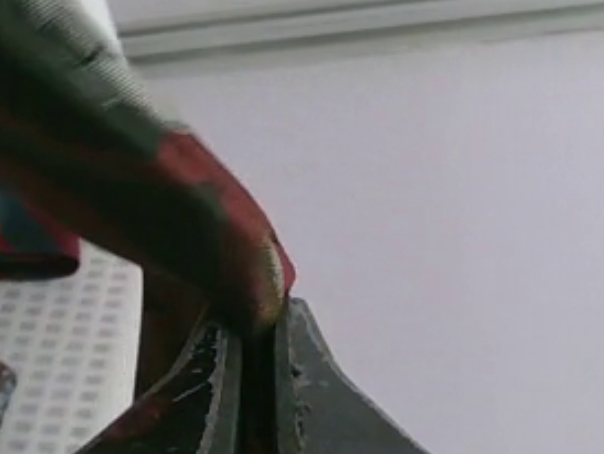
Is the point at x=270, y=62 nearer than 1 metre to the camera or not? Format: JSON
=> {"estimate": true}
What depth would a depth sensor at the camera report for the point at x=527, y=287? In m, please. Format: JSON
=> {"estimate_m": 0.468}
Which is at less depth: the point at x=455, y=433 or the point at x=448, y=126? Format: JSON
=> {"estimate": "point at x=455, y=433"}
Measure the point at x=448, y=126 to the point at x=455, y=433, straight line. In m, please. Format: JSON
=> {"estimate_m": 0.211}
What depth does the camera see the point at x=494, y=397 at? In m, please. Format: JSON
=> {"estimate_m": 0.430}
